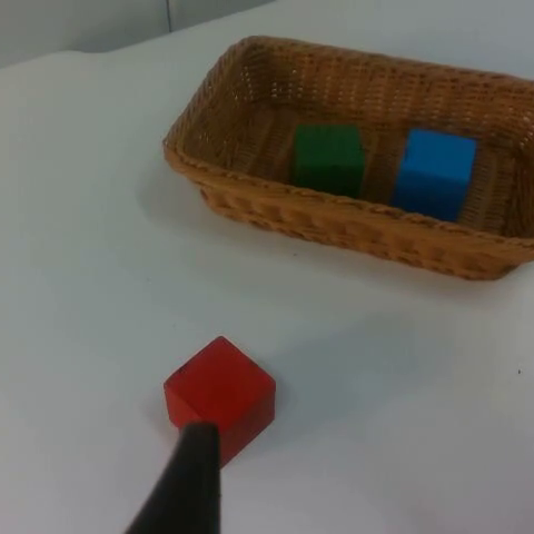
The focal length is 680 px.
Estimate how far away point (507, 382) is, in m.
0.451
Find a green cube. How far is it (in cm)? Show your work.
Pixel: (328, 156)
Edges: (293, 161), (364, 161)
Apparent span = 364 - 293 = 71 px
True span ≈ 5.2 cm
Distance = focal length × true span / apparent span = 680 × 5.2 / 71 = 49.8 cm
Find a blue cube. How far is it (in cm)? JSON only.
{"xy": [437, 164], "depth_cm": 50.1}
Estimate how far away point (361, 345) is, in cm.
47.6
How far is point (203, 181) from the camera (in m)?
0.505
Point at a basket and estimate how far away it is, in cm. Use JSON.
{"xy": [269, 86], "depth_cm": 62.8}
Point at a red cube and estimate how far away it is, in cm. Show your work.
Pixel: (220, 388)
Edges: (186, 364), (256, 434)
Apparent span = √((256 - 186)² + (434 - 364)²) = 99 px
True span ≈ 6.2 cm
Distance = focal length × true span / apparent span = 680 × 6.2 / 99 = 42.6 cm
